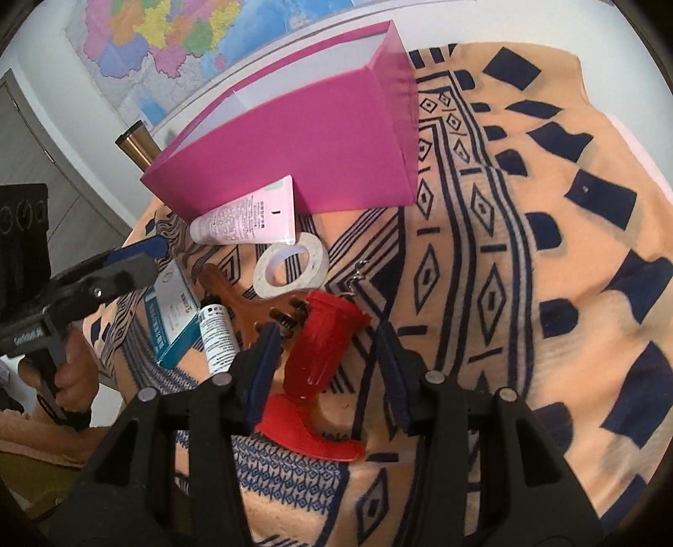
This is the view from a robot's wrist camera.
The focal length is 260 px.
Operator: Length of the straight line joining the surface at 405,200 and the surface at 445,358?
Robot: Looks like 11.5 cm.
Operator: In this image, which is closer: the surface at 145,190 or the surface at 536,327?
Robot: The surface at 536,327 is closer.
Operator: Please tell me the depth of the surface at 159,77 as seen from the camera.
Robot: Its depth is about 39.4 cm.
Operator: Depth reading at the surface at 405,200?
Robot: Close to 17.9 cm.
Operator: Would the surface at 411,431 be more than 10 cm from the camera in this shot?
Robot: No.
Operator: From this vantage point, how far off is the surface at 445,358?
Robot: Looks like 11.1 cm.
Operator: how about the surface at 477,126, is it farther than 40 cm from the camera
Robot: No.
